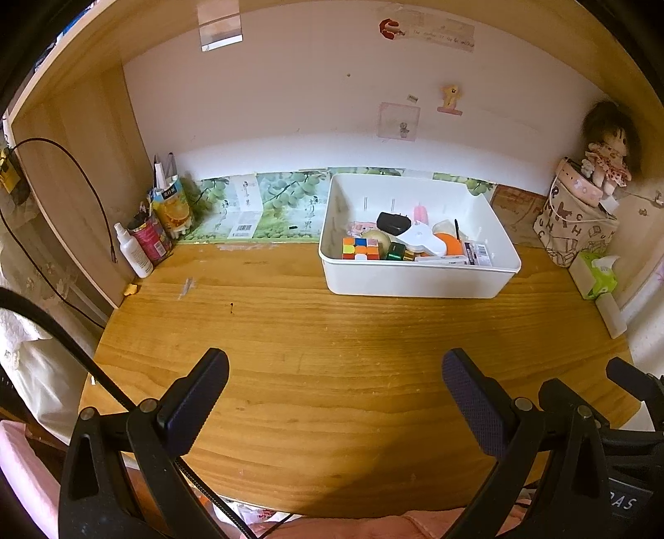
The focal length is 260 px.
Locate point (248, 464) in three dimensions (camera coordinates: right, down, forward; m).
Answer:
(-0.104, 0.230, 0.239)

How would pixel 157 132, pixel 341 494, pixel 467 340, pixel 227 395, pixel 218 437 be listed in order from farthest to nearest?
1. pixel 157 132
2. pixel 467 340
3. pixel 227 395
4. pixel 218 437
5. pixel 341 494

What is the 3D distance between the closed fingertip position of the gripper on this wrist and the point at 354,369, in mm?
215

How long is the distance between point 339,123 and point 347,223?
20.3cm

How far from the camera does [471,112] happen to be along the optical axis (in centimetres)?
35.0

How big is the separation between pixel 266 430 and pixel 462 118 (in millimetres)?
595

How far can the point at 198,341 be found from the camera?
35.3 cm

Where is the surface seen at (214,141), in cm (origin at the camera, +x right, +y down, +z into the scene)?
(-24.3, -28.0, 42.9)

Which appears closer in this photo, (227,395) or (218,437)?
(218,437)

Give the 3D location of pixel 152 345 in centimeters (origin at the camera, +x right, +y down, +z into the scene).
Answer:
(-30.6, 11.7, 34.4)

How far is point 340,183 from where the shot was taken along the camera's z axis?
498 millimetres

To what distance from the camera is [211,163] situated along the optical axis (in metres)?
0.469

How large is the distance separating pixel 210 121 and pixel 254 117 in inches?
3.79

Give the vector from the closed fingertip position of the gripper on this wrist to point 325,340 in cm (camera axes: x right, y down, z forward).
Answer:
(-1.0, 5.4, 22.4)

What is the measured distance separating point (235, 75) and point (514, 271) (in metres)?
0.570

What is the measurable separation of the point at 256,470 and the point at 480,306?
0.415m

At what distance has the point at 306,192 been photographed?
524 millimetres

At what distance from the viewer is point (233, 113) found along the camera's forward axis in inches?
15.19

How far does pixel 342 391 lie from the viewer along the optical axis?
305 millimetres

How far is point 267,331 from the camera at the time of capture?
14.35 inches

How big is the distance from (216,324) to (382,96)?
0.478 metres

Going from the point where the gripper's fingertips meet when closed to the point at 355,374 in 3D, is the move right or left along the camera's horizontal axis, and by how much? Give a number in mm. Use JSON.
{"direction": "right", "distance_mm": 30}

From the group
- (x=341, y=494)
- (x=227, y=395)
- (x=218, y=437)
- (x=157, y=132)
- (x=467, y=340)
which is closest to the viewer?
(x=341, y=494)

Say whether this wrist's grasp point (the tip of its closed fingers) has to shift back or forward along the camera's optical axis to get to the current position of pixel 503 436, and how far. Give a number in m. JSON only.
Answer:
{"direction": "back", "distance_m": 0.077}

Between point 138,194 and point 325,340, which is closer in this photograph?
point 325,340

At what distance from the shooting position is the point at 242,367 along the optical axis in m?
0.327

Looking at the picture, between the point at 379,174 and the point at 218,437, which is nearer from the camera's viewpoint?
the point at 218,437
